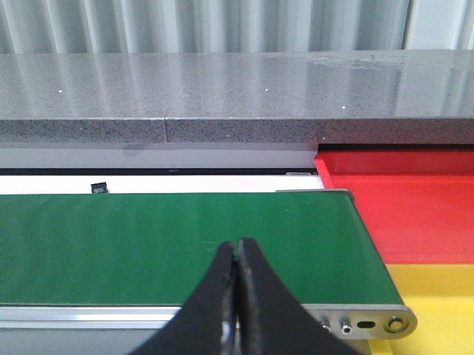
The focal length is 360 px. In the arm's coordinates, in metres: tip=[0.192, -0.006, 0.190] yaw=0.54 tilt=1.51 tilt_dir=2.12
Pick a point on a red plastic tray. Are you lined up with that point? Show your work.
Red plastic tray: at (413, 195)
Where the gripper would land if lowered vertically: below the image
Offset right in the image: about 0.221 m
Offset up in the image: about 0.342 m
Image right, in the arm's axes = (cos(yaw), sin(yaw)) = (cos(0.54), sin(0.54)) = (0.858, 0.514)
Image up, in the arm's axes = (-sin(yaw), cos(yaw)) = (-0.514, 0.858)
Move = offset right * image right + offset up * image up = 0.221 * (0.858, 0.514) + 0.342 * (-0.514, 0.858) = (0.014, 0.407) m
Target = tip + move = (0.192, -0.006) + (0.014, 0.407) = (0.206, 0.401) m
Distance to move = sqrt(0.014^2 + 0.407^2) = 0.407 m
Lined up (within 0.02 m)? 0.407 >= 0.02, so no
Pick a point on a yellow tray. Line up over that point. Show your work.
Yellow tray: at (438, 291)
Where the gripper would land if lowered vertically: below the image
Offset right in the image: about 0.168 m
Offset up in the image: about 0.166 m
Image right, in the arm's axes = (cos(yaw), sin(yaw)) = (cos(0.54), sin(0.54)) = (0.858, 0.514)
Image up, in the arm's axes = (-sin(yaw), cos(yaw)) = (-0.514, 0.858)
Move = offset right * image right + offset up * image up = 0.168 * (0.858, 0.514) + 0.166 * (-0.514, 0.858) = (0.059, 0.229) m
Target = tip + move = (0.192, -0.006) + (0.059, 0.229) = (0.251, 0.223) m
Distance to move = sqrt(0.059^2 + 0.229^2) = 0.236 m
Lined up already (within 0.02 m)? 0.236 >= 0.02, so no
